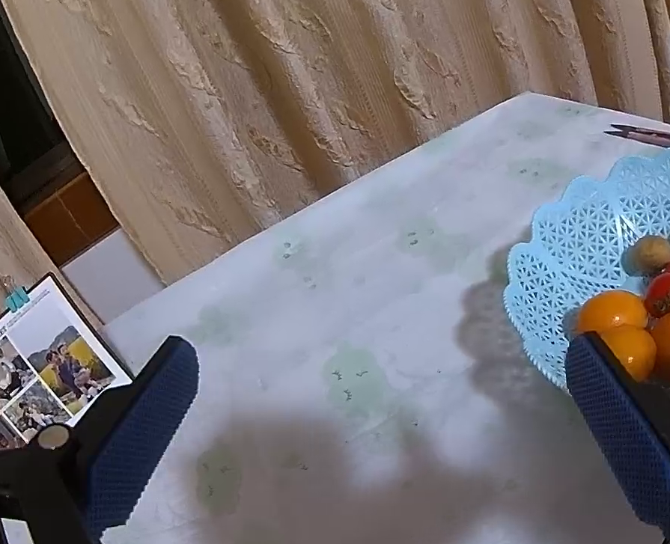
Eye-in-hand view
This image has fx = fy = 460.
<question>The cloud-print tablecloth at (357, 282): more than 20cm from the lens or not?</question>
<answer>yes</answer>
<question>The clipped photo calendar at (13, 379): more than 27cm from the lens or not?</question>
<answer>yes</answer>
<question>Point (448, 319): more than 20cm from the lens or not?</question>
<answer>yes</answer>
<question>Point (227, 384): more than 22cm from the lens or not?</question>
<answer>yes</answer>
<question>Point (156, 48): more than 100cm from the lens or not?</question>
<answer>no</answer>
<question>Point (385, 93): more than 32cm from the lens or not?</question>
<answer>yes</answer>
